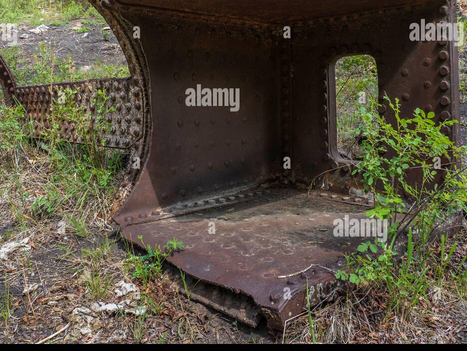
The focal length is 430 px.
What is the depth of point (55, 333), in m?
2.01
